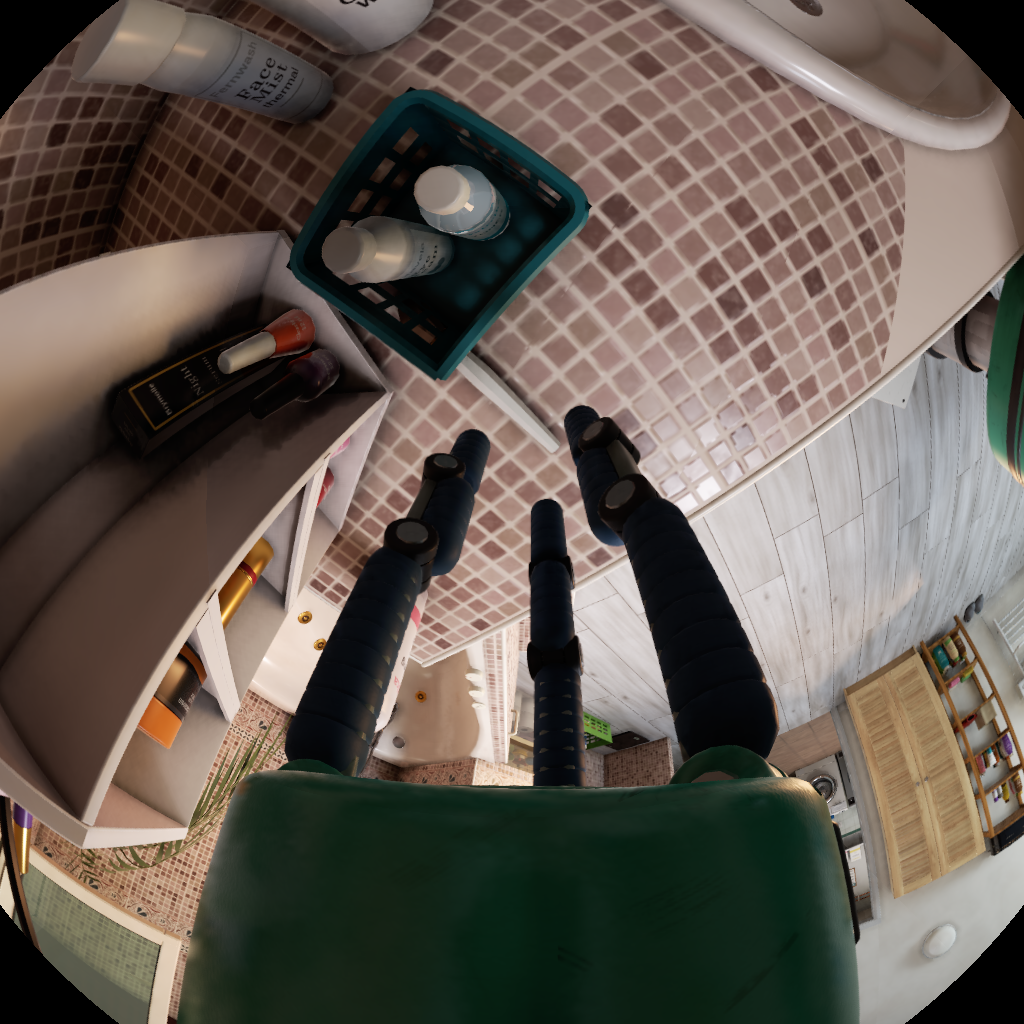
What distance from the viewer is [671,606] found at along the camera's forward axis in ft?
0.197

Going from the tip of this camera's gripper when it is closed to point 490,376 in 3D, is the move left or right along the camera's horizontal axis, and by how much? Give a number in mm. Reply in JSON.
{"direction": "left", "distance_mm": 23}

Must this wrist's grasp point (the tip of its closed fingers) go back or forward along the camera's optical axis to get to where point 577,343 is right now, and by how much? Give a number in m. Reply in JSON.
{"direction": "forward", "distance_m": 0.061}

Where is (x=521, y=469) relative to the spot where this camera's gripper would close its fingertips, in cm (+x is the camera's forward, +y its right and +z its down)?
(12.1, -0.2, -1.5)

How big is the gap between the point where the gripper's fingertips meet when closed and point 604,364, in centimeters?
11.5

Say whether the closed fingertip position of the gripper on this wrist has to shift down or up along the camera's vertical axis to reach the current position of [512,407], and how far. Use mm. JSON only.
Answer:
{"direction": "up", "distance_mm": 51}

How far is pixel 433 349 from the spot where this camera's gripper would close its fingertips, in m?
0.087

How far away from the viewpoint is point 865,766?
5.489 ft

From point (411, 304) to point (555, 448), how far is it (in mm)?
133

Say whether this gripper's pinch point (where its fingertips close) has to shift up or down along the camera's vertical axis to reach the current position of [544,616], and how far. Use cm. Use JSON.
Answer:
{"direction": "down", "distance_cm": 5.2}

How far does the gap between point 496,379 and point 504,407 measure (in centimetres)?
1.9

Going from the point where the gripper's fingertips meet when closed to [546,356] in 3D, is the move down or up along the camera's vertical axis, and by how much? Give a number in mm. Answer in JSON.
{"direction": "up", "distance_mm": 83}

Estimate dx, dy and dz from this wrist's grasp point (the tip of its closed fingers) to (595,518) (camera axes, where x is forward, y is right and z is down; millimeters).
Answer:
(-68, 12, 18)

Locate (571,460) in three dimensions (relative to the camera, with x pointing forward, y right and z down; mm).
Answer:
(278, 43, -37)

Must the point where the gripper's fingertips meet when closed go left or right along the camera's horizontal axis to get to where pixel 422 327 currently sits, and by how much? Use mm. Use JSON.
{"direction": "left", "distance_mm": 64}

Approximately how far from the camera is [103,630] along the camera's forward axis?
0.074 metres

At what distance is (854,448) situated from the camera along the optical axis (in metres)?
1.008

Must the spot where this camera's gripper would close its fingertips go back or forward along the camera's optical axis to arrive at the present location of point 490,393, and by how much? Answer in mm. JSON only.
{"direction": "forward", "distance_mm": 73}

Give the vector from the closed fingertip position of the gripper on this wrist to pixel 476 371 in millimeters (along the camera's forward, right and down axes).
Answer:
(64, -32, -71)
